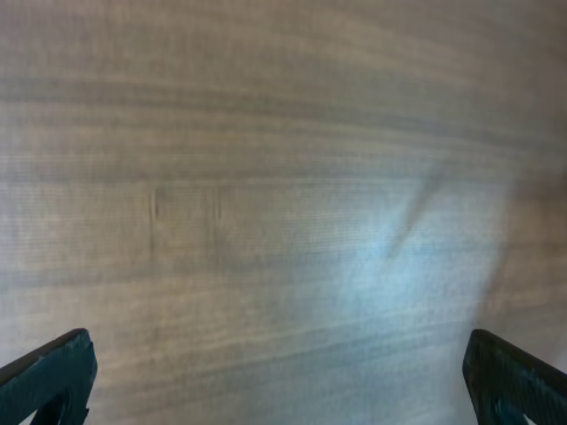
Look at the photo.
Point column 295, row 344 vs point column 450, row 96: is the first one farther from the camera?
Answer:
No.
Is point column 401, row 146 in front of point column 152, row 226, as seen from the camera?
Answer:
No.
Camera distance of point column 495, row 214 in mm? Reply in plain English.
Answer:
341 mm.
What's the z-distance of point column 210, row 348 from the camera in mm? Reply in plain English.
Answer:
Roughly 209 mm.
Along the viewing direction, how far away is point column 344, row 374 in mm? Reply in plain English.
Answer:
Approximately 243 mm.
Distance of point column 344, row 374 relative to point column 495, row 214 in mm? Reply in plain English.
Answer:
They're about 207 mm apart.
